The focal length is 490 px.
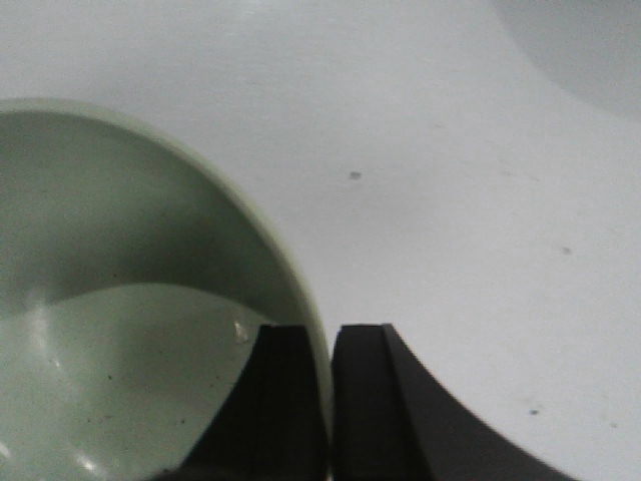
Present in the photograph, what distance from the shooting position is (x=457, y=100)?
0.25m

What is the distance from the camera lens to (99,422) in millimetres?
166

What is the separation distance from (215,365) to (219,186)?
3.96 inches

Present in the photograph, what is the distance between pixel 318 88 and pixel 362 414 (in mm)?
191

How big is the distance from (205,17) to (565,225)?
0.21 metres

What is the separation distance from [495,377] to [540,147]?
11.5 cm

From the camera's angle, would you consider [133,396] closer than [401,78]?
Yes

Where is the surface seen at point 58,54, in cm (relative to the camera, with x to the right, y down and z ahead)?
(-13.0, -8.8, 25.0)

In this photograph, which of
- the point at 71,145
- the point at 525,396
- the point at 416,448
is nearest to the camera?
the point at 416,448

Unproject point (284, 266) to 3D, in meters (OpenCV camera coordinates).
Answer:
(-0.016, 0.018, 0.242)

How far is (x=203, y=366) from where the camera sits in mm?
173

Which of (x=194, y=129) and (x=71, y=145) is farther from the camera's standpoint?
(x=194, y=129)

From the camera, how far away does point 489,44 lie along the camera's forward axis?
0.817 feet

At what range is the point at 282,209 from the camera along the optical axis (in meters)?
0.24

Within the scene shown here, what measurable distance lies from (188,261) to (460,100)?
0.16m

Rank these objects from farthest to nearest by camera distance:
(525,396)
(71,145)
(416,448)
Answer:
(525,396)
(71,145)
(416,448)

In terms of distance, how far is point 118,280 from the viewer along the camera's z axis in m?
0.17

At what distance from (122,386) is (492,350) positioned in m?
0.17

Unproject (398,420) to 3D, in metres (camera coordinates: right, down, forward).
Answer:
(0.014, 0.033, 0.085)

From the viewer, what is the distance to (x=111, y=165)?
0.513 ft

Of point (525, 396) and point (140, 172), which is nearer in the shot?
point (140, 172)

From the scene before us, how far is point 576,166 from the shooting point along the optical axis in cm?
24.5

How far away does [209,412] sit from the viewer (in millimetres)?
170
